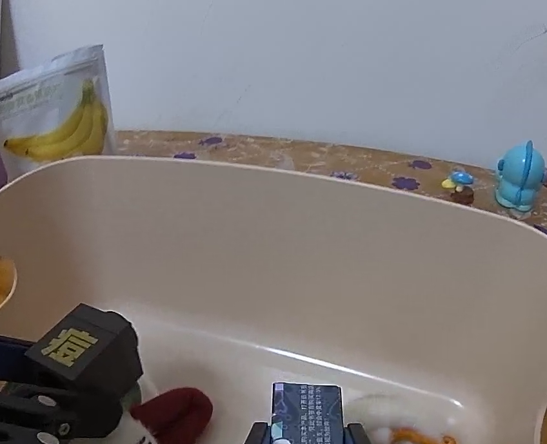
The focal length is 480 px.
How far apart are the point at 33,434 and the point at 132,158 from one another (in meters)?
0.17

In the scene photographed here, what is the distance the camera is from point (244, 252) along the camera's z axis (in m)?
0.26

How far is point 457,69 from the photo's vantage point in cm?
49.2

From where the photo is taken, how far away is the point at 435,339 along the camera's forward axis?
0.788 ft

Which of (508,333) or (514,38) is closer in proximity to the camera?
(508,333)

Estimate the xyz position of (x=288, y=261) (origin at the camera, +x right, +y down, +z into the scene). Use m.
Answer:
(0.008, 0.021, 0.255)

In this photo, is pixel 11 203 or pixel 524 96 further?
pixel 524 96

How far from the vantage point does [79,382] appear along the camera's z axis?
0.17 metres

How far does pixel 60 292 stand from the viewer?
0.29 metres

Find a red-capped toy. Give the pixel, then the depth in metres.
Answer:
(178,416), 0.223 metres

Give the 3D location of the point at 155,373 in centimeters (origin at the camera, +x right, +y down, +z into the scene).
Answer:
(-7.2, 8.8, 27.4)

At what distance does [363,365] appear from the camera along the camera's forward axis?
26.4 centimetres

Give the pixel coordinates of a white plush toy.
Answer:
(382,437)

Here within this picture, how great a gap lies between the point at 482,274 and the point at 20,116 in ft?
1.33

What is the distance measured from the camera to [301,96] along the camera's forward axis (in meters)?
0.56

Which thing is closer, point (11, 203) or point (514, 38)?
point (11, 203)

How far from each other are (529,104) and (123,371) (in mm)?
496

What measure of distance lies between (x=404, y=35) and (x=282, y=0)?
14.0 centimetres

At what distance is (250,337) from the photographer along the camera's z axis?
0.943ft
